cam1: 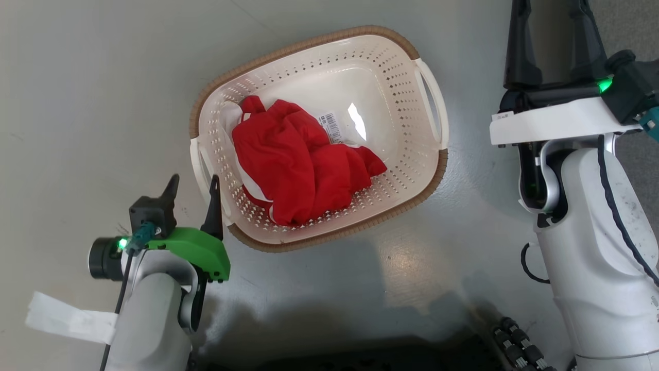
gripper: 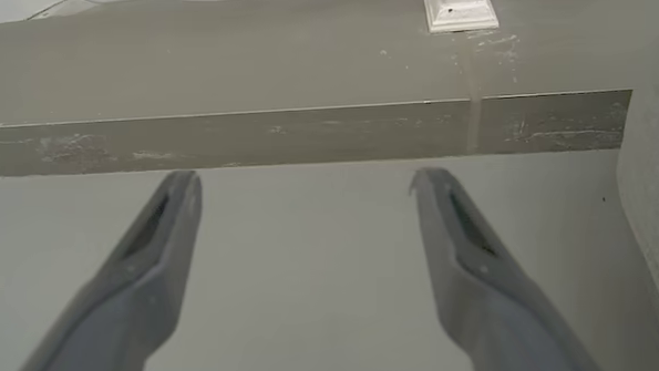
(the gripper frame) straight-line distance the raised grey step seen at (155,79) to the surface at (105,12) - 8.6 inches.
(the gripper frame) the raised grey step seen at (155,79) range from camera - 23.2 inches.
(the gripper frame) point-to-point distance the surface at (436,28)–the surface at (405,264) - 10.6 inches.
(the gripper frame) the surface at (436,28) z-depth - 23.2 inches.
